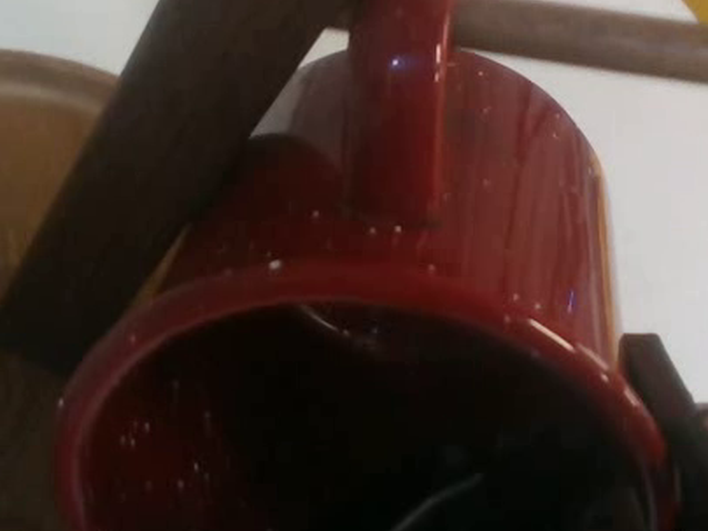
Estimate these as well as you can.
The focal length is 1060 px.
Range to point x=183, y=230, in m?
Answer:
0.205 m
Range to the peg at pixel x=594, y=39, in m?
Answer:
0.160 m
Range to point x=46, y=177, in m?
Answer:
0.282 m
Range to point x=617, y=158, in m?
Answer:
0.432 m
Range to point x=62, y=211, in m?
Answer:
0.211 m
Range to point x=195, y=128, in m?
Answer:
0.184 m
